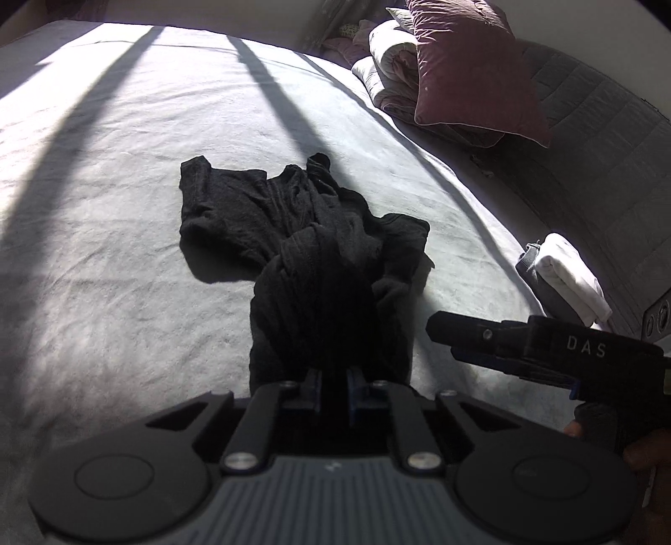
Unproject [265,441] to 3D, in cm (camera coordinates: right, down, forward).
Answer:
(-1.6, 3.5, 6.8)

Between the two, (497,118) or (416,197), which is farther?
(497,118)

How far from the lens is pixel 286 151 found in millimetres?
397

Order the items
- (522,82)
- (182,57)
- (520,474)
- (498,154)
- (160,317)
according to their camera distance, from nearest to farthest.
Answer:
(520,474) < (160,317) < (182,57) < (522,82) < (498,154)

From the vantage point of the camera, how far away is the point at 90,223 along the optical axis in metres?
0.19

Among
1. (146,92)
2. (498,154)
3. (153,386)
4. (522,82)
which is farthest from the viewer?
(498,154)

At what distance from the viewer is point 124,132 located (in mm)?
279

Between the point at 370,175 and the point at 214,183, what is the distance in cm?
25.9

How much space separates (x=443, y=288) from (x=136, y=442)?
13.36 inches

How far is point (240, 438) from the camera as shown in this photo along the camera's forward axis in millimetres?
69

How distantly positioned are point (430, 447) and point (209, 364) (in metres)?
0.15

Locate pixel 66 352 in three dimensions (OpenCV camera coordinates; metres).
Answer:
(-0.159, 0.034, 0.135)

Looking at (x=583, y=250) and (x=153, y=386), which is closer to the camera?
(x=153, y=386)

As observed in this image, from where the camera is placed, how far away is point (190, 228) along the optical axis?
21.9 centimetres

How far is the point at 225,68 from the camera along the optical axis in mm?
575

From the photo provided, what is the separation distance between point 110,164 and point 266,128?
251 mm

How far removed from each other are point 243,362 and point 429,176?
539 millimetres

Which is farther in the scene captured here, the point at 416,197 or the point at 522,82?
the point at 522,82

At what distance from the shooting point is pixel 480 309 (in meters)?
0.35

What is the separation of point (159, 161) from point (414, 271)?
29.3 centimetres

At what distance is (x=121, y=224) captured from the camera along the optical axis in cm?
20.6

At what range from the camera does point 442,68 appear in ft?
2.13

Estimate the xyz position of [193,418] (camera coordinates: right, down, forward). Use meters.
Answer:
(-0.041, 0.036, 0.082)
